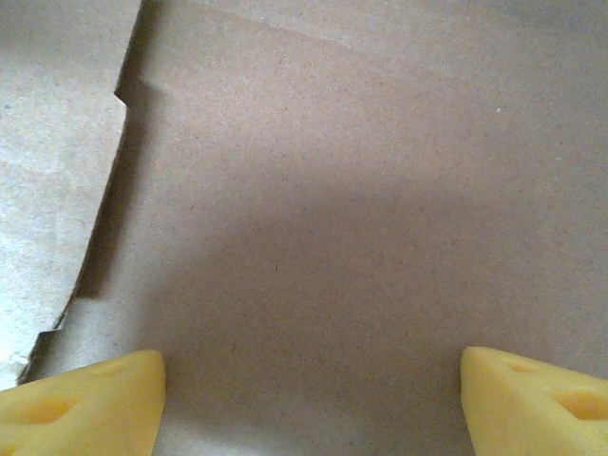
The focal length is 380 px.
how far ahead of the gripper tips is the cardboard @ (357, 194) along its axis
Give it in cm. 2.3 cm.
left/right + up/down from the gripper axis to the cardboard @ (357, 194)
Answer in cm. 1.2 cm right and 3.8 cm up.
